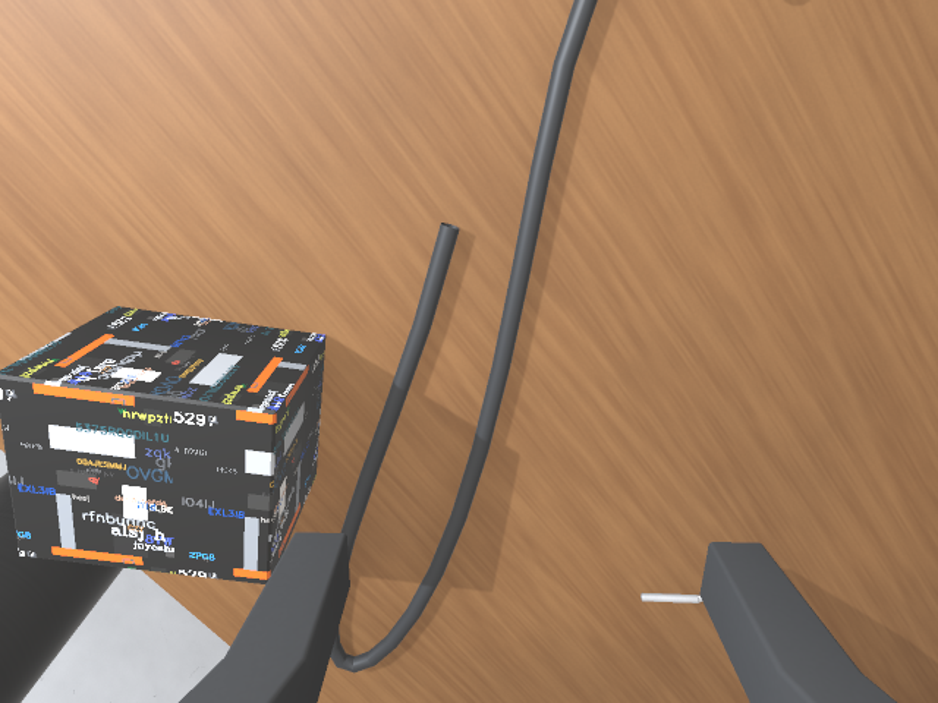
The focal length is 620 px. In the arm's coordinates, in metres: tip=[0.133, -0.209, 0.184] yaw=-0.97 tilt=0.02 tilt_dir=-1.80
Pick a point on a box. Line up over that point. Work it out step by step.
Box: at (163, 443)
Spot straight below the gripper: (501, 360)
Error right in the image ≈ -0.090 m
Error up in the image ≈ -0.004 m
Image right, in the arm's axes = (cos(yaw), sin(yaw)) = (cos(-0.97), sin(-0.97)) = (0.565, -0.825)
Image up, in the arm's axes = (-sin(yaw), cos(yaw)) = (0.825, 0.565)
Move = error right * image right + error up * image up = -0.090 * (0.565, -0.825) + (-0.004) * (0.825, 0.565) = (-0.054, 0.072) m
Goal = tip + move = (0.133, -0.209) + (-0.054, 0.072) = (0.079, -0.137) m
Length of the move = sqrt((-0.054)^2 + 0.072^2) = 0.090 m
Lined up before moving (within 0.02 m)? 0.090 >= 0.02, so no
